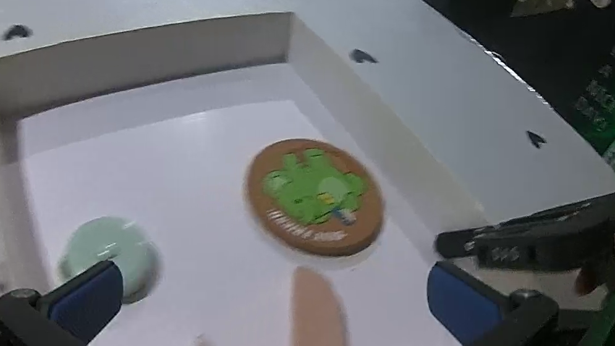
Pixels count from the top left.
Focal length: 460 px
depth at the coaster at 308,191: 31.3 cm
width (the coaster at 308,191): 9.7 cm
